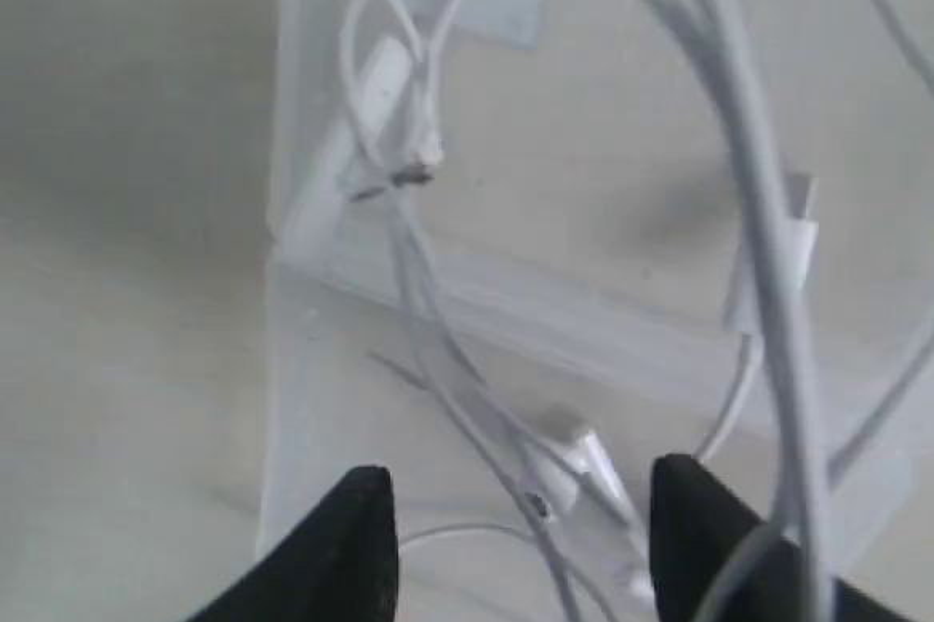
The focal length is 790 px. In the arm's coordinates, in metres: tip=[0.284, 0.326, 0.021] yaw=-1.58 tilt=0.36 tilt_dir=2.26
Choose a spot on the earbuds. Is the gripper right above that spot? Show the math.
Earbuds: pixel (576, 451)
Where the gripper would land: (574, 363)
Gap right in the picture ≈ 0.002 m
Gap up in the picture ≈ -0.022 m
Picture right, in the arm's axes = (cos(yaw), sin(yaw)) = (cos(-1.58), sin(-1.58)) = (-0.009, -1.000)
Picture up, in the arm's axes = (-sin(yaw), cos(yaw)) = (1.000, -0.009)
Move = gap right * picture right + gap up * picture up = 0.002 * (-0.009, -1.000) + (-0.022) * (1.000, -0.009) = (-0.022, -0.002) m
Target = tip + move = (0.284, 0.326) + (-0.022, -0.002) = (0.262, 0.324) m
Length of the move = sqrt((-0.022)^2 + (-0.002)^2) = 0.022 m
Lined up (within 0.02 m)? 0.022 >= 0.02, so no
